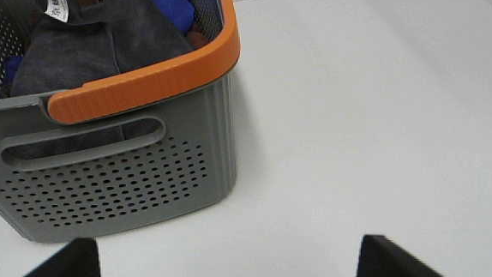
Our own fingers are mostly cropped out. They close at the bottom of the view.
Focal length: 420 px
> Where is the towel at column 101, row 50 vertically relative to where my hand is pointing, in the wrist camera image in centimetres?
up: 1.2
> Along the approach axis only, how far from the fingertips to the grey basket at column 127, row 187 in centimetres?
23.6
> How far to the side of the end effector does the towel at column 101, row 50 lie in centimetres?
left: 13.9
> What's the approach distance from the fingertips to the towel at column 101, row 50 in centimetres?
40.1
